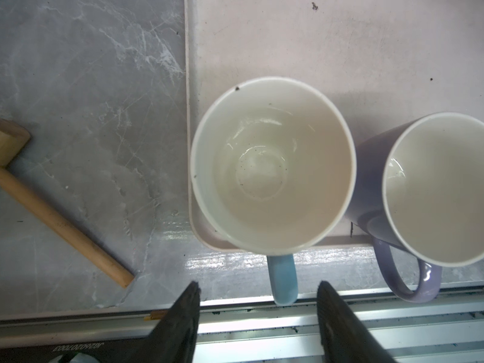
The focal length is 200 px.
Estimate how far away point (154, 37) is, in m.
0.204
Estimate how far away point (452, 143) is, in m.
0.144
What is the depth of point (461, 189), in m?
0.151
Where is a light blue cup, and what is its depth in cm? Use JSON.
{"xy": [273, 150], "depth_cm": 19.7}
